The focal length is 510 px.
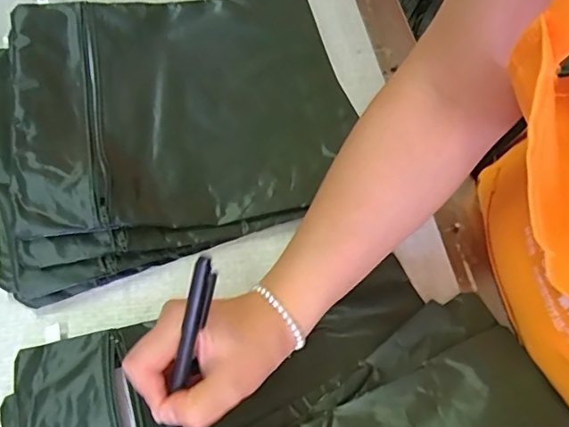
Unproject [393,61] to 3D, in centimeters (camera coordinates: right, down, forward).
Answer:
(10.9, -15.4, 53.7)

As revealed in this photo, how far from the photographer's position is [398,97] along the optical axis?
341 millimetres

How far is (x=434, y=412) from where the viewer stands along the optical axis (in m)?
0.34

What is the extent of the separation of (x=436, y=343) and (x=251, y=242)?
0.510 feet

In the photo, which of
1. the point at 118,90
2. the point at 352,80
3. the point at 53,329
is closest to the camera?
the point at 53,329

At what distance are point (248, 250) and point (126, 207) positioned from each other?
102mm

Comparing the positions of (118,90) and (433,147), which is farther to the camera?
(118,90)

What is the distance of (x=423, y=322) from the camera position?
37.0cm

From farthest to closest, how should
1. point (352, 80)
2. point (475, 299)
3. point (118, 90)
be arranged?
point (352, 80), point (118, 90), point (475, 299)

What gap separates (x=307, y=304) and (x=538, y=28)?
0.637 feet

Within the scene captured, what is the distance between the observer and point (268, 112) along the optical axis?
18.25 inches

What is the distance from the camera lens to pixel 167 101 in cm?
45.9

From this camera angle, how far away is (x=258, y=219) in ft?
1.35

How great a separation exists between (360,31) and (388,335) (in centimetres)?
33.9

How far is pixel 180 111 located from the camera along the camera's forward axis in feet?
1.50

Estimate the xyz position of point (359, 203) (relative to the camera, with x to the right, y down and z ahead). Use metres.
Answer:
(0.047, -0.006, 0.332)

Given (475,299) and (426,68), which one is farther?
(475,299)

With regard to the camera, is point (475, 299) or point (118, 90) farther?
point (118, 90)

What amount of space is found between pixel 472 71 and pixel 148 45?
0.32 metres

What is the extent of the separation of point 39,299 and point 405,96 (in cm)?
29.0

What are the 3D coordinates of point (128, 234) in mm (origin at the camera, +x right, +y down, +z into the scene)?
(-118, 15, 377)

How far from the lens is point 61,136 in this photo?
423mm

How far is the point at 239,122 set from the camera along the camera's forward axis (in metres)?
0.46
